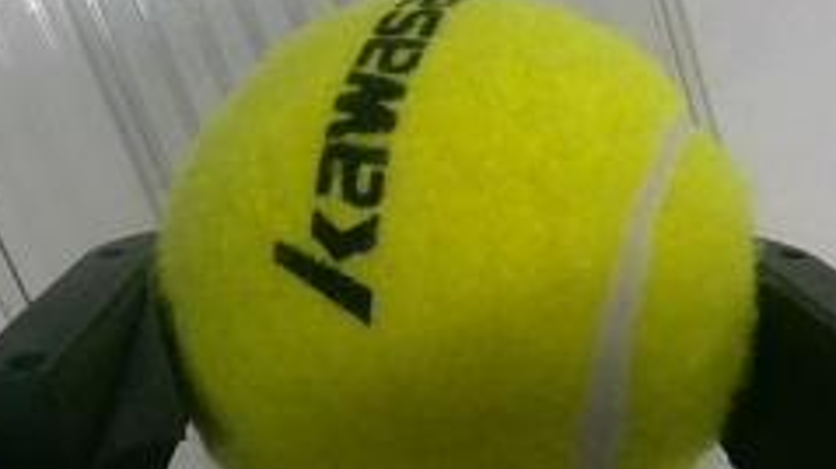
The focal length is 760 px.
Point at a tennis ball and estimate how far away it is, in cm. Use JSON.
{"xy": [456, 246], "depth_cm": 7.0}
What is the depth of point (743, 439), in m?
0.102
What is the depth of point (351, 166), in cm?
7.4
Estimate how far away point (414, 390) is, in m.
0.073
